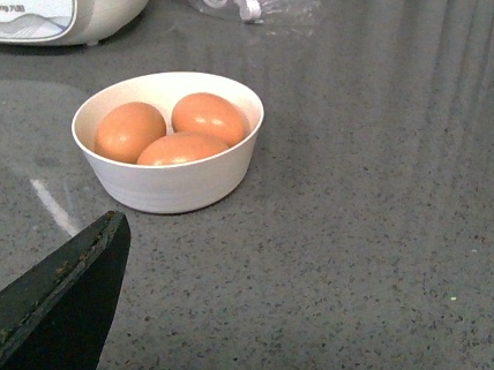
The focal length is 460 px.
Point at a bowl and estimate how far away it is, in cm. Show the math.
Location: (179, 187)
Endpoints: (76, 142), (254, 142)
Size in pixels = 254 - 76 = 178 px
Physical size ≈ 10.5 cm
Depth = focal length · physical size / size in pixels = 460 · 10.5 / 178 = 27.1 cm
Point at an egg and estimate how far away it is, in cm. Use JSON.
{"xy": [199, 112], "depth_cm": 30.7}
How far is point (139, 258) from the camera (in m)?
0.25
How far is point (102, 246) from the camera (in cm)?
8.6
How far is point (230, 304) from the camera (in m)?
0.23
